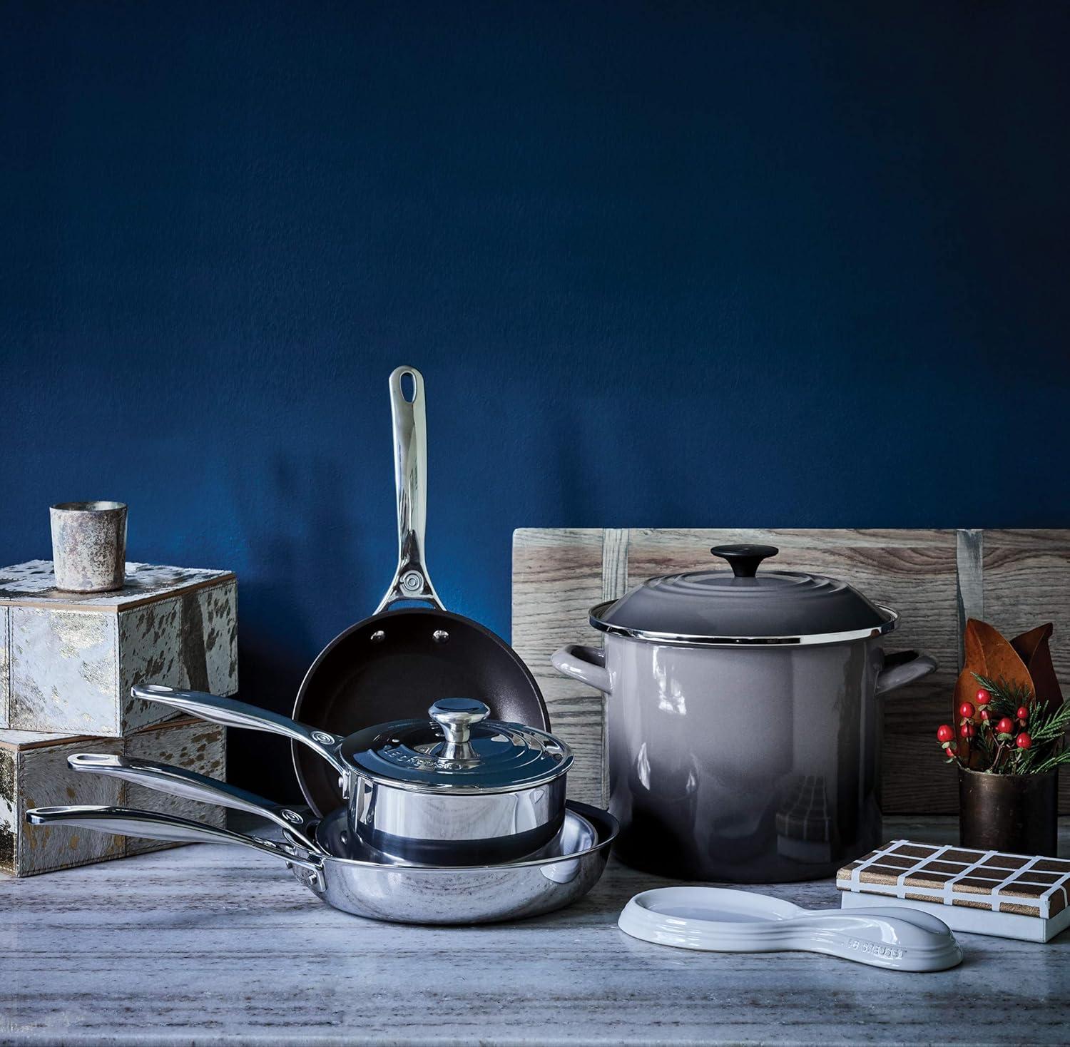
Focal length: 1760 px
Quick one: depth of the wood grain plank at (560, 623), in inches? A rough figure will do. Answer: 63 in.
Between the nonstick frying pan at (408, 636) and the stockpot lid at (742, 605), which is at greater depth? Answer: The nonstick frying pan.
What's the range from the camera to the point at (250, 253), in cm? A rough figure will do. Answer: 163 cm.
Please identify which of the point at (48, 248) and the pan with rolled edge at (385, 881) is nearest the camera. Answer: The pan with rolled edge at (385, 881).
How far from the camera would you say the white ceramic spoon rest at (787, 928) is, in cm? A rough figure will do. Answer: 125 cm.
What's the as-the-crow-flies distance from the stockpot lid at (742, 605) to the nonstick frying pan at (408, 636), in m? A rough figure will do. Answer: 0.35 m.
